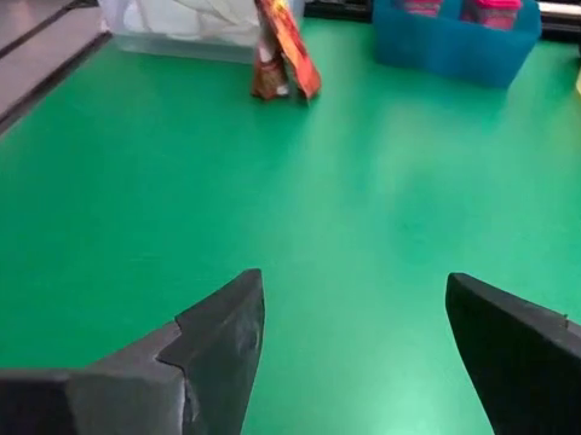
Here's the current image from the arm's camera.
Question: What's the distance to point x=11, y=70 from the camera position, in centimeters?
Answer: 212.0 cm.

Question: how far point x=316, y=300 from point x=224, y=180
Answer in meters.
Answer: 0.137 m.

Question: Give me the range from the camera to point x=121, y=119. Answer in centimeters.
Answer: 39.5 cm.

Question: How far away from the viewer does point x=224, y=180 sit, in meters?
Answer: 0.335 m.

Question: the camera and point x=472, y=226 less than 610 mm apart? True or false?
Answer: True.

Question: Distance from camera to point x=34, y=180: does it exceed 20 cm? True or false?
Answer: True.

